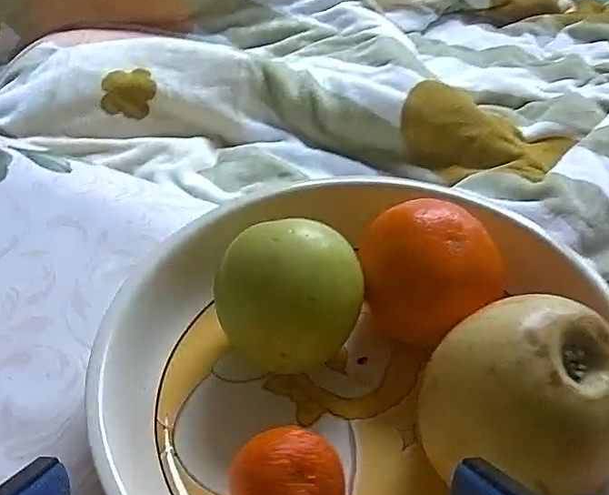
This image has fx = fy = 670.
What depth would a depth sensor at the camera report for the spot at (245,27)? The depth of the spot at (245,27) is 840 millimetres.
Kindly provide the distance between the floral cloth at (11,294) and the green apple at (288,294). The green apple at (288,294) lies at a distance from the floral cloth at (11,294) of about 139 millimetres.
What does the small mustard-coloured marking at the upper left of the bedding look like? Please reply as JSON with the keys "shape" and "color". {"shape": "flower", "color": "mustard yellow"}
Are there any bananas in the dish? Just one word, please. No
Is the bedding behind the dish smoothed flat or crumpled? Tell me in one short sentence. The bedding is crumpled, with lots of wrinkles and folds.
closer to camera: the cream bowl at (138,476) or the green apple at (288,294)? Between the cream bowl at (138,476) and the green apple at (288,294), the lens is nearest to the cream bowl.
